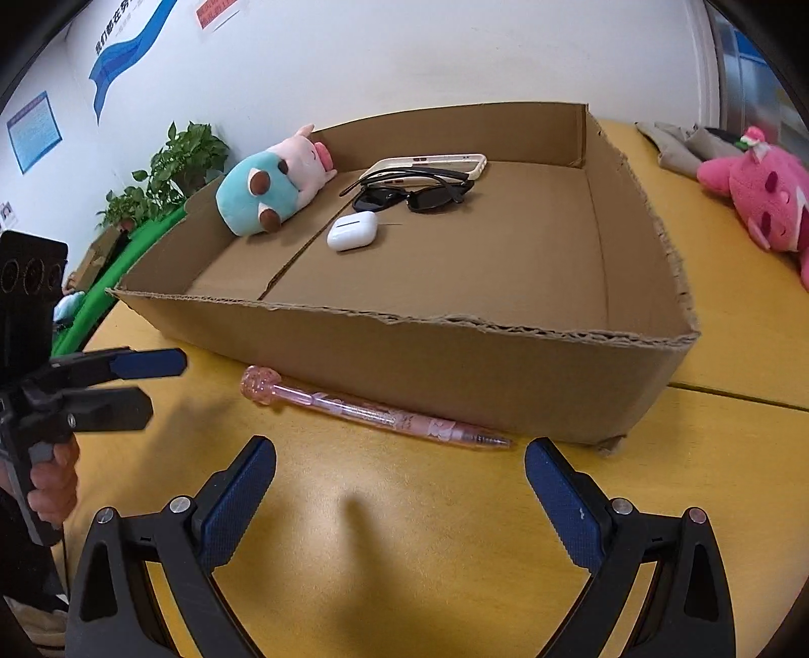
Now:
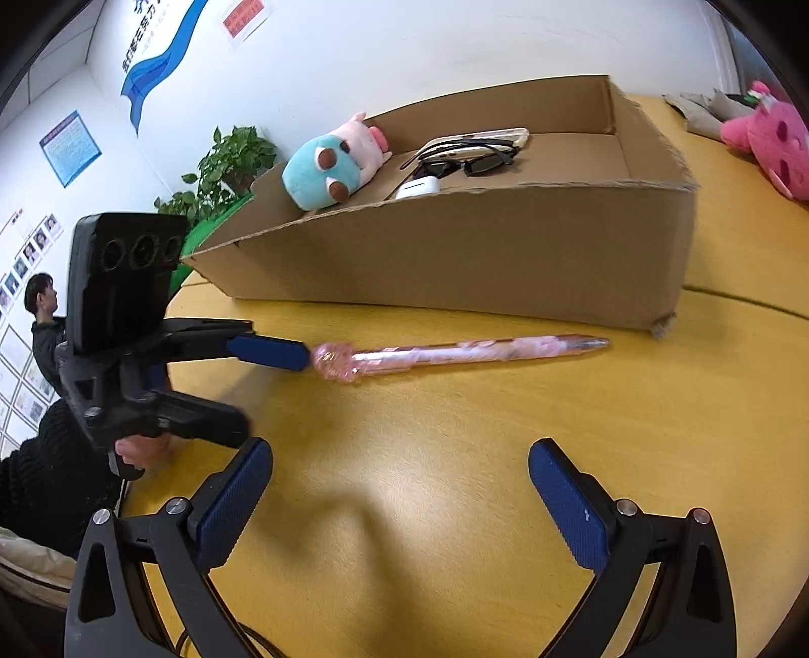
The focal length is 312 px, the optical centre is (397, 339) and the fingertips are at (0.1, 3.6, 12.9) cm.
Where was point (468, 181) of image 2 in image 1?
[411, 220]
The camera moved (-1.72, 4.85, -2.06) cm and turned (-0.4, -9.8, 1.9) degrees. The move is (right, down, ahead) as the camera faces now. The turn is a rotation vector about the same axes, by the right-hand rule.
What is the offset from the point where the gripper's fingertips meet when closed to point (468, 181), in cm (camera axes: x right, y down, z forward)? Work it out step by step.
Same point in image 1: (411, 220)
Lens distortion: too large to triangulate
Depth by eye: about 28.4 cm
Right of the camera: about 7.2 cm
Down from the camera: about -16.1 cm
From the fingertips = (right, down, depth) - fingertips = (7.2, -16.1, 28.4) - (0.1, 3.6, 12.9) = (7.1, -19.7, 15.5) cm
Between the fingers? no
